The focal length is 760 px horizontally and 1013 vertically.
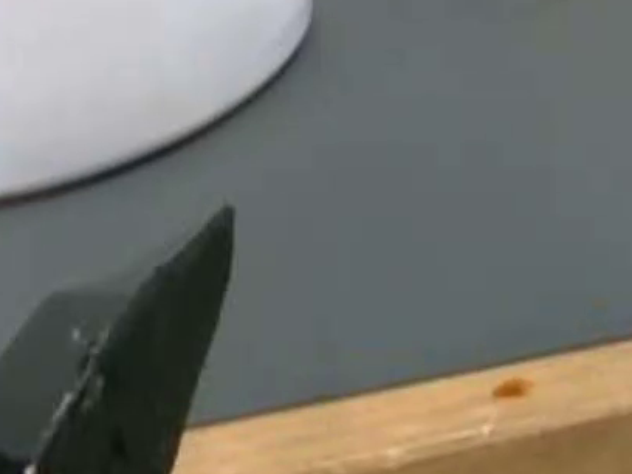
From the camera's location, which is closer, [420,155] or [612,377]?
[612,377]

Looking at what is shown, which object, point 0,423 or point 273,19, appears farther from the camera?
point 273,19

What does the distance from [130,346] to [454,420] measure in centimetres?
8.0

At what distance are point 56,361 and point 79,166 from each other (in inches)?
6.25

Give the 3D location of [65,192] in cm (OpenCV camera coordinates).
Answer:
(-7.5, -1.0, 24.9)

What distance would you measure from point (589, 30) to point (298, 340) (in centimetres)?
16.3

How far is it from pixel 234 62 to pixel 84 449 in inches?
6.91

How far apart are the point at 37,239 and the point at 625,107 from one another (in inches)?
7.12

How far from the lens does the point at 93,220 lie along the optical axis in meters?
0.234

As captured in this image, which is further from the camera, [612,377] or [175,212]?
[175,212]

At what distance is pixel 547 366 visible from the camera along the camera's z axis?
163 millimetres

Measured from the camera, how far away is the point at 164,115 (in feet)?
0.818

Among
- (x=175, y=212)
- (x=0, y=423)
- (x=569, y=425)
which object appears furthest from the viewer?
(x=175, y=212)

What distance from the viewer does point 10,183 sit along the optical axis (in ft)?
0.805

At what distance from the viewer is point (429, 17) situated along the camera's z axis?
307 millimetres

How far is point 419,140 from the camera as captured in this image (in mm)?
239

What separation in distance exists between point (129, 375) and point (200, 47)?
6.11 inches

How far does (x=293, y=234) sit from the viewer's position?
0.700 feet

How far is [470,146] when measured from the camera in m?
0.232

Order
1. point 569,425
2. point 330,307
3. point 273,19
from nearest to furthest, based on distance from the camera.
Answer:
point 569,425, point 330,307, point 273,19

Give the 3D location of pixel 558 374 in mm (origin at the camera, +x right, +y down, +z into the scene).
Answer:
(54, 23, 161)

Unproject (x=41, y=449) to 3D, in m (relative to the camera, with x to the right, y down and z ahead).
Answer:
(-0.028, 0.017, 0.085)

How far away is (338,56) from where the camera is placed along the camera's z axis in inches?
11.47
